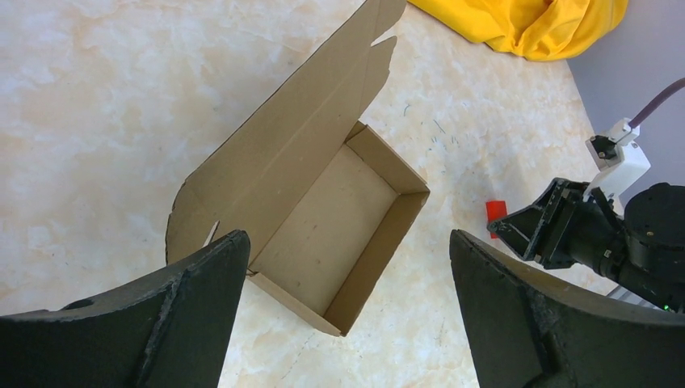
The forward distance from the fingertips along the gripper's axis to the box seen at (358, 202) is 16.1 centimetres.
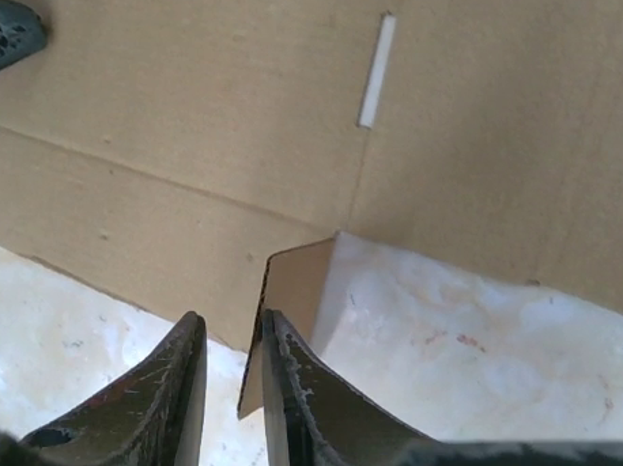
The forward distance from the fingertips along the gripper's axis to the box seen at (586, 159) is 2.5 centimetres.
